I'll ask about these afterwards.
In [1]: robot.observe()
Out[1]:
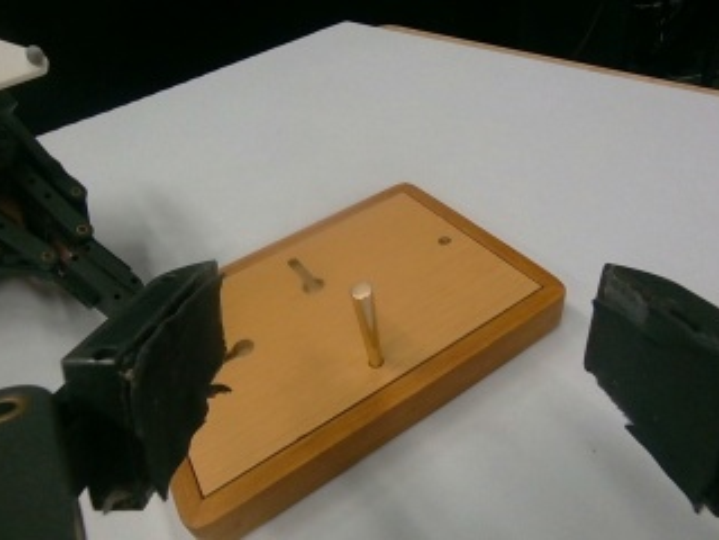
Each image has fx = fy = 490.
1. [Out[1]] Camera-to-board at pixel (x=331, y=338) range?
20.4 cm
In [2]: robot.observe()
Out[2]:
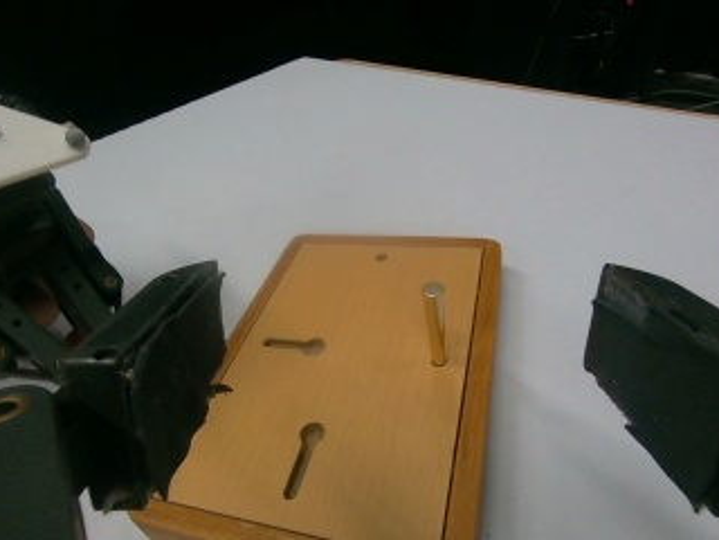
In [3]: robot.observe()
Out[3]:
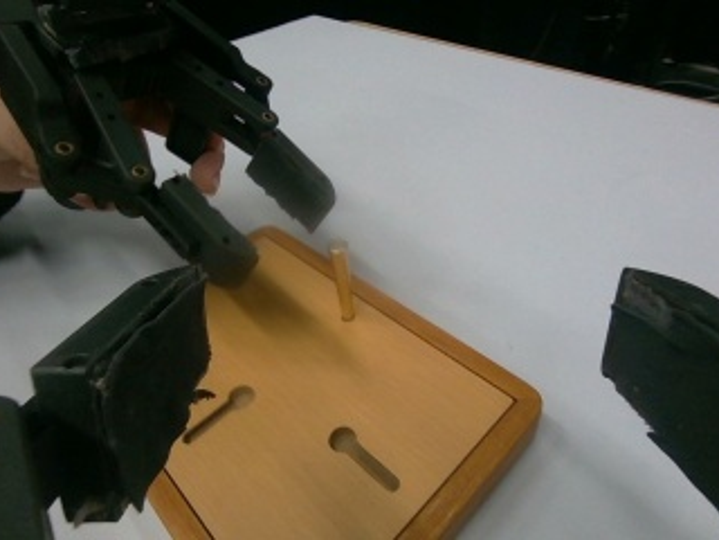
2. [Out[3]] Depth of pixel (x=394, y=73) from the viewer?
48.1 cm
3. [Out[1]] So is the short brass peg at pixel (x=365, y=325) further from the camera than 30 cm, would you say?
no
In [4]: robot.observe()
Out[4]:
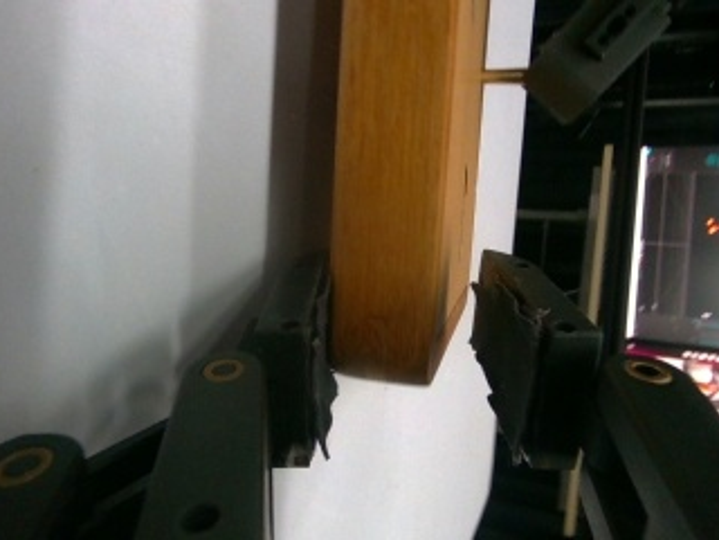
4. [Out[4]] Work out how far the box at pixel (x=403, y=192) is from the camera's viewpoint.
8.4 cm
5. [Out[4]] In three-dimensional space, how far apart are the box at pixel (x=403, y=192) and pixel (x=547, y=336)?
3.4 cm
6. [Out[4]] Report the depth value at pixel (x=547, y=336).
6.7 cm
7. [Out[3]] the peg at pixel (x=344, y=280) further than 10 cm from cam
yes
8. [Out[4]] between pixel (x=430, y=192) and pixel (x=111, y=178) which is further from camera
pixel (x=430, y=192)
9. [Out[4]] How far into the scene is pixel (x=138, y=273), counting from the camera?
7.4 cm
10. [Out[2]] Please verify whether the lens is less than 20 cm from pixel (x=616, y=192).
no
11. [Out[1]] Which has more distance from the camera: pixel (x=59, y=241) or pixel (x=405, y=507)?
pixel (x=59, y=241)
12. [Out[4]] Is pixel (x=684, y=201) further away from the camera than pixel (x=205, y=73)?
yes
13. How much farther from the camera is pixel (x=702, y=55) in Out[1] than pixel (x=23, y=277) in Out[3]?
135.6 cm
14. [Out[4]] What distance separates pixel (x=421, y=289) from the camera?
9.3 cm
